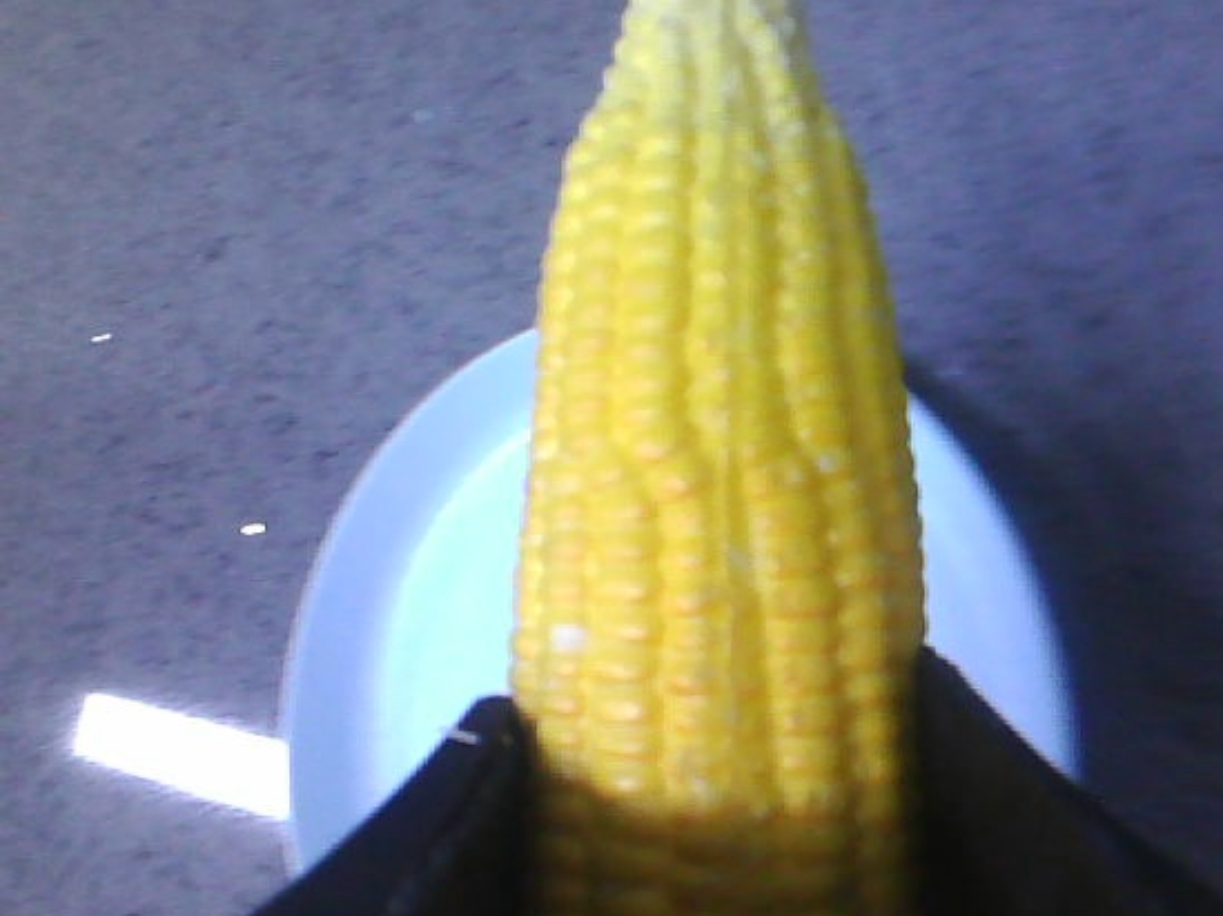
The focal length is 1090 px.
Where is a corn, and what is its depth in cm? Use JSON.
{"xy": [720, 631], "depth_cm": 9.3}
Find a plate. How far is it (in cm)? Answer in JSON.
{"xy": [408, 600], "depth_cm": 27.7}
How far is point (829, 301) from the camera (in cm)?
10.5
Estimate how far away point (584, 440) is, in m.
0.101
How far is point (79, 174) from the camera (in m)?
0.404
